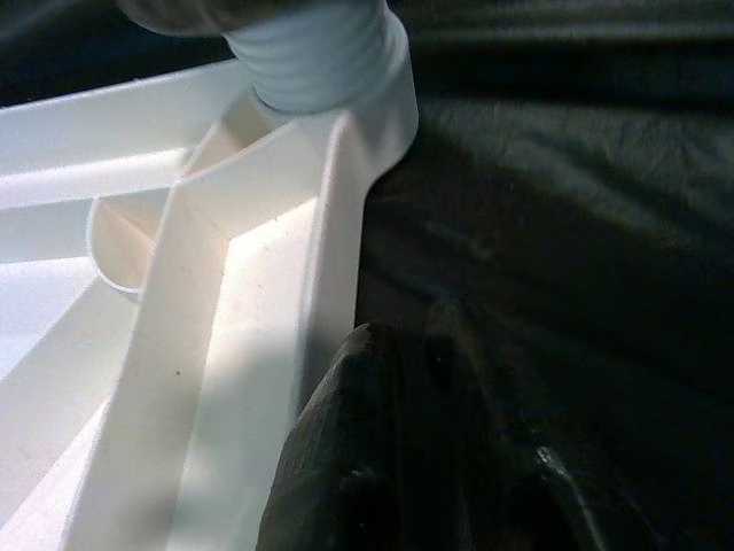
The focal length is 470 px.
Find how much deeper the spot at (181, 121) is than the spot at (582, 210) in this image. (in m) A rough figure will do. 0.05 metres.
Could you estimate how far the spot at (716, 179) is from the camera? (in m) A rough figure will do. 0.13 metres.
Which sits further from the lens, the spot at (302, 243) or the spot at (616, 245)? The spot at (302, 243).
Check: the spot at (536, 61) nearer than 0.1 metres to camera? (yes/no) No.
What depth does the camera see the spot at (306, 41) at? (in m) A rough figure will do. 0.11 metres.
